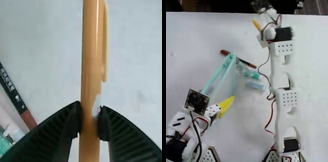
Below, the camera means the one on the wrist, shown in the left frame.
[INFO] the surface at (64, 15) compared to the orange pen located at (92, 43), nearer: the orange pen located at (92, 43)
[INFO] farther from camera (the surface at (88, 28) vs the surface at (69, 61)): the surface at (69, 61)
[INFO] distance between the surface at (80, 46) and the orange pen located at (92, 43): 12.9 centimetres
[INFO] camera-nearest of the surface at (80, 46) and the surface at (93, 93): the surface at (93, 93)
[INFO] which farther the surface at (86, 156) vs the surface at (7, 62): the surface at (7, 62)
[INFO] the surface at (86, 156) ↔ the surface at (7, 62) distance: 15.3 centimetres
